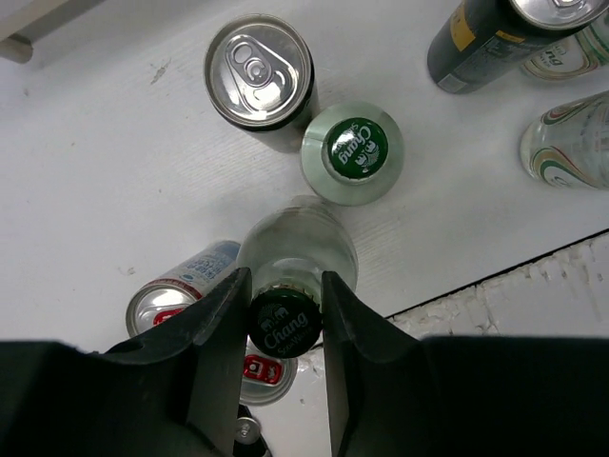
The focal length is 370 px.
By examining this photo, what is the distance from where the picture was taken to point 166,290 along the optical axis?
218mm

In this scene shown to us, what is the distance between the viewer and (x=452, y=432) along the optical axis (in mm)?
32

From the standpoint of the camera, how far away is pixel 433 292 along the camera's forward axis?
33.7 cm

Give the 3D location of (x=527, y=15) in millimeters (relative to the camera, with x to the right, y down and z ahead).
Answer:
(106, -102, 172)

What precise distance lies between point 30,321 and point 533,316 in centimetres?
48.7

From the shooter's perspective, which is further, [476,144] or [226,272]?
[476,144]

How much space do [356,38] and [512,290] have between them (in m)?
0.259

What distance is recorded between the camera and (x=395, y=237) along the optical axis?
0.333 metres

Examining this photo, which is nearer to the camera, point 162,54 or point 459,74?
point 459,74

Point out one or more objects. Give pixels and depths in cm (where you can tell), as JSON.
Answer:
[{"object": "clear bottle", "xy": [296, 249]}, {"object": "black can", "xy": [259, 71], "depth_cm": 18.2}]

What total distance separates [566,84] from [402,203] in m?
0.163

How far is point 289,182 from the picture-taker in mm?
333

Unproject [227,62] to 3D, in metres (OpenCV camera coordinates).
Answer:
(-0.036, -0.085, 0.182)

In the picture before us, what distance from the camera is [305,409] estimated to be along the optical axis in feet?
1.196

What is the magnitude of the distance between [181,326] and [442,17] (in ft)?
1.072

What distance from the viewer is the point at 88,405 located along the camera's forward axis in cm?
4.5

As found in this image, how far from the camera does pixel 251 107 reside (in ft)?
0.608

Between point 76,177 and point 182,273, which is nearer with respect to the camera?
point 182,273
